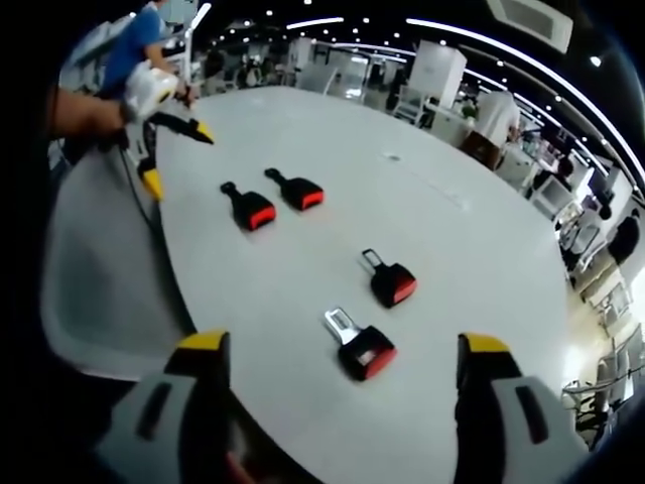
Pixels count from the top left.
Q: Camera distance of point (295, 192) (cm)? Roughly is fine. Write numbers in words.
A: thirty-four centimetres
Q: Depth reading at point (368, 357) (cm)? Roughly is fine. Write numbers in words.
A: eighteen centimetres
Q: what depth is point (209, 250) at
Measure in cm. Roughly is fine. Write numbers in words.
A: twenty-seven centimetres
